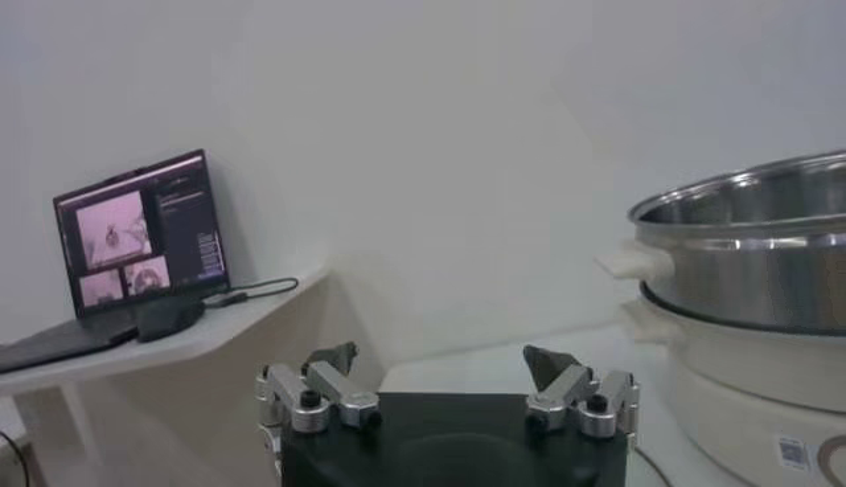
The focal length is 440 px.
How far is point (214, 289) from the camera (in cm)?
75.6
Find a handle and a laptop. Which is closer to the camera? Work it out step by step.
Handle: at (641, 262), depth ~ 35.4 cm
Laptop: at (139, 232), depth ~ 79.9 cm
Depths: 35.4 < 79.9
Closer: handle
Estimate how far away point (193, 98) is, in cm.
79.1
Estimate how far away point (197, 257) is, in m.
0.775
